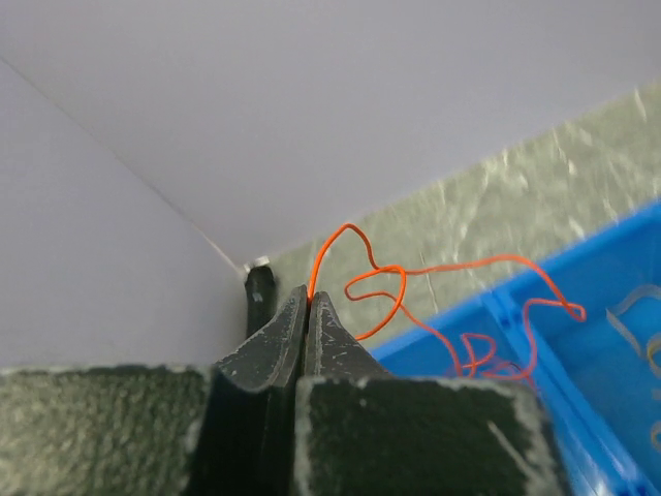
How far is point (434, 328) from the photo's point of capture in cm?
36.3

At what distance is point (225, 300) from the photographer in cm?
67.8

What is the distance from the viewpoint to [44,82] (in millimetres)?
504

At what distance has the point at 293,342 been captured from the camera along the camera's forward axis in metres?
0.095

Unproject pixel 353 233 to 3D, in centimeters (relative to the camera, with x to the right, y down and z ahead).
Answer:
(4.0, -2.9, 66.1)

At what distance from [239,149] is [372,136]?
0.195 meters

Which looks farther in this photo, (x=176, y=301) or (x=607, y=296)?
(x=176, y=301)

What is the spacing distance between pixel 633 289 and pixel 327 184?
415 millimetres

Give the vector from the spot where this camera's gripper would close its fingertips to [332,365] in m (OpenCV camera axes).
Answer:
(0.006, 0.005, -0.068)

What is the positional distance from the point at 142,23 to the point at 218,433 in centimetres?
55.3

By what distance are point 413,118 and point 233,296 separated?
41.3 centimetres

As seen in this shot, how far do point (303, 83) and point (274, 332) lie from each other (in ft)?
1.598

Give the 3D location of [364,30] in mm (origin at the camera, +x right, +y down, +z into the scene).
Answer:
(42, -265, 484)

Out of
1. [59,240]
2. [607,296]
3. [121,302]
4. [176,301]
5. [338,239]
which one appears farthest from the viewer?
[338,239]

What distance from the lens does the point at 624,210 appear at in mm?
456

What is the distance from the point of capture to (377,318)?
1.765 feet

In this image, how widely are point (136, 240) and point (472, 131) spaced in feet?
1.637

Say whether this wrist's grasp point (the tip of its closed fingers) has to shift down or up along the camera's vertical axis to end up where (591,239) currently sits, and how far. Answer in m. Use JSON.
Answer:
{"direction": "up", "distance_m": 0.027}

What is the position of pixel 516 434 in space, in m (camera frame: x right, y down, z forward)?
(0.015, 0.014, 0.031)

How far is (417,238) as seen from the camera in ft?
1.925

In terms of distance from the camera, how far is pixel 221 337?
24.74 inches

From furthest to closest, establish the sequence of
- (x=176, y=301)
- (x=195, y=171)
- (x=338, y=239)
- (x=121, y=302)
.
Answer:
1. (x=338, y=239)
2. (x=195, y=171)
3. (x=176, y=301)
4. (x=121, y=302)

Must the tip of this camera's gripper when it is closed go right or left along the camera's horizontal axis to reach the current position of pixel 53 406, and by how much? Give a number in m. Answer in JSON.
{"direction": "left", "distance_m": 0.017}

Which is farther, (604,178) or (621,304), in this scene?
(604,178)

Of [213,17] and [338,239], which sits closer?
[213,17]

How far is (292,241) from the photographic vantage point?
72.2cm

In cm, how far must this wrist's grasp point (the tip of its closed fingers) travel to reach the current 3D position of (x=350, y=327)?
41.4
